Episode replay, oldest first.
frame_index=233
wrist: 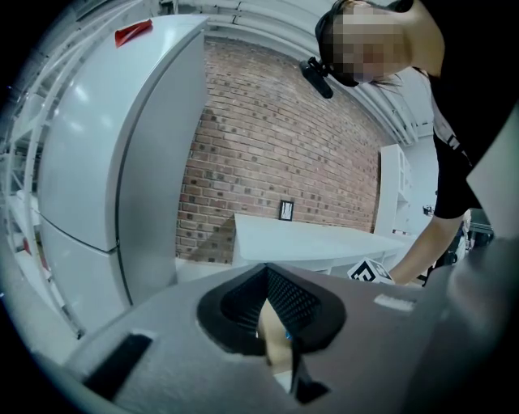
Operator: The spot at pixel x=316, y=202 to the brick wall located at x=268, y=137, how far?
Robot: ~0.679 meters.
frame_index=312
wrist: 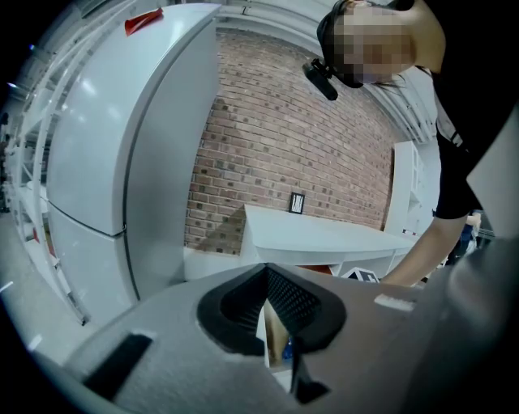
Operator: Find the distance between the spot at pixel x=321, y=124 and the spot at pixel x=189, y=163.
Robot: ~1.054 meters.
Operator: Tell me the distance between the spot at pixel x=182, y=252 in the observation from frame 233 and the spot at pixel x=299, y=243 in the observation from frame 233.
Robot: ~0.800 meters.
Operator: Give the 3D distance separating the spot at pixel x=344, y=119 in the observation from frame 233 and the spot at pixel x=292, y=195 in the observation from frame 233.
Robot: ~1.179 meters.
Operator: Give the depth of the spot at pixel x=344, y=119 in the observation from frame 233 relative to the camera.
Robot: ~1.095 meters.
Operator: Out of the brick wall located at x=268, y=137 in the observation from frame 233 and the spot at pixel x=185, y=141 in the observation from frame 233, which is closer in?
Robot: The spot at pixel x=185, y=141 in the observation from frame 233.
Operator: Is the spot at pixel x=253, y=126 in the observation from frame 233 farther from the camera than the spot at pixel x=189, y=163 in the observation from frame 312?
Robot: Yes.
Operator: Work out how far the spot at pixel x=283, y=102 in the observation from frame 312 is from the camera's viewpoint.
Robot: ~0.792 meters.
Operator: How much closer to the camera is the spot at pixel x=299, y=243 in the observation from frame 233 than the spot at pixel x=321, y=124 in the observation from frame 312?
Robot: 0.430 meters.
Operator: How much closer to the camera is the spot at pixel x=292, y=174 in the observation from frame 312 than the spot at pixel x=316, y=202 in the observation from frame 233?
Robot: 0.146 meters.
